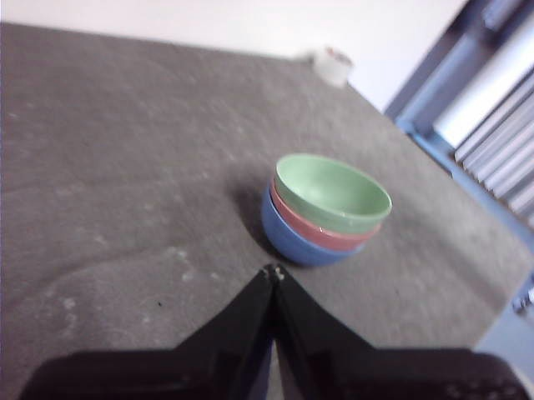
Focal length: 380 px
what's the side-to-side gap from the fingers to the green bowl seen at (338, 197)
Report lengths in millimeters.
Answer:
95 millimeters to the right.
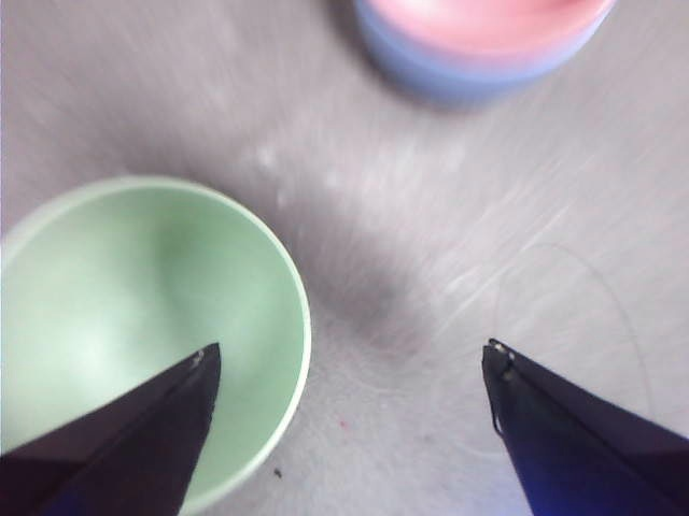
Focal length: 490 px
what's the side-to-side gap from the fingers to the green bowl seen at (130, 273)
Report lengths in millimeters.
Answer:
123 millimeters to the left.
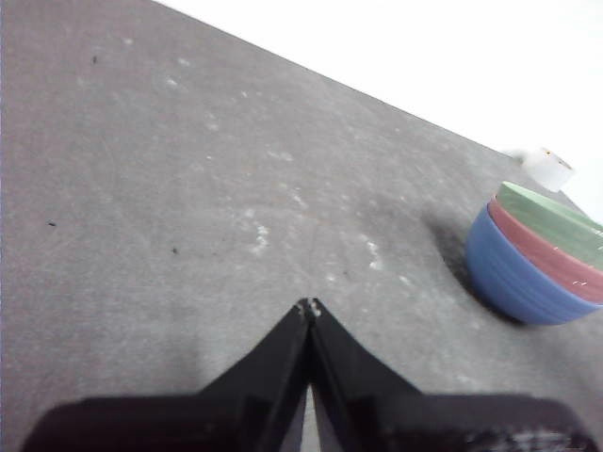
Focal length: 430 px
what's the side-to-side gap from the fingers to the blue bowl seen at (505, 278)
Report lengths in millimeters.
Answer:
188 millimeters to the right.
